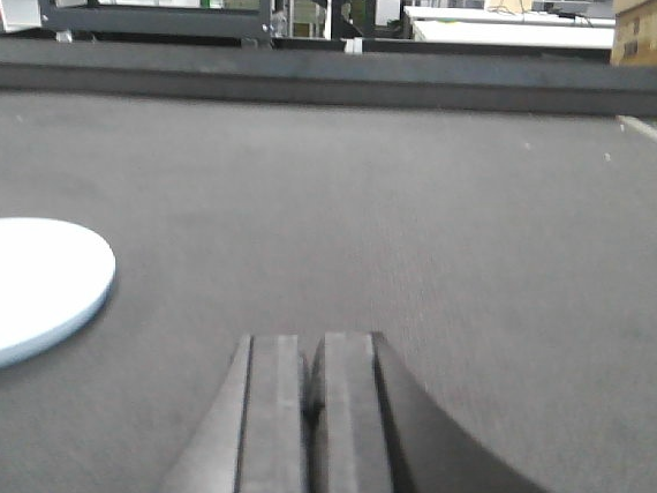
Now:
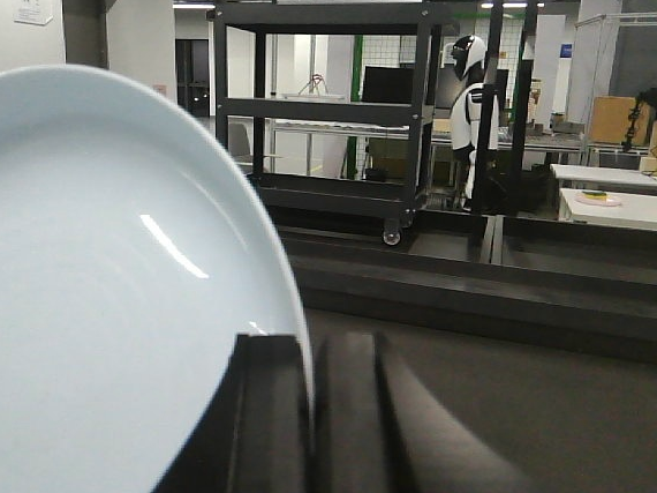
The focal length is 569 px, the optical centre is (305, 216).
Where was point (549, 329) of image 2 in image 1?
[409, 89]
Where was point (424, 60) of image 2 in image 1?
out of view
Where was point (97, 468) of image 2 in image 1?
out of view
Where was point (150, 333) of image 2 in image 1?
out of view
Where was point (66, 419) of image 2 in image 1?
out of view
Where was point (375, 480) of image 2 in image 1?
on the gripper
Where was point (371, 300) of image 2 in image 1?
[228, 78]
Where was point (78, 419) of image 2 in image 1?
out of view
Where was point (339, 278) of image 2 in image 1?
[190, 56]
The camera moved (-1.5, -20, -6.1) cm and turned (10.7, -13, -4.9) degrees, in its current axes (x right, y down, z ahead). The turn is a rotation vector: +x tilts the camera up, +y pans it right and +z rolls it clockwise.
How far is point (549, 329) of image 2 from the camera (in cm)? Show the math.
Match in image 1: (409, 89)
Lens distortion: small
Corrected for the turn = (409, 89) rotated by (-10.7, 13, 4.9) degrees = (553, 208)
Parallax in y = 208 - 329 = -121 px
Pixels from centre = 208 - 216 = -8 px
Depth = (focal length · move down - pixels from centre · move ahead) / parallax = (569 · (-20) - (-8) · (-6.1)) / (-121) = (-11380 - 48.8) / (-121) = -11428.8 / (-121) = 94.5 cm
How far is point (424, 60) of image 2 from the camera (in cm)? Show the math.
Match in image 1: out of view, so can't triangulate
Depth by eye ≈ 170.5 cm
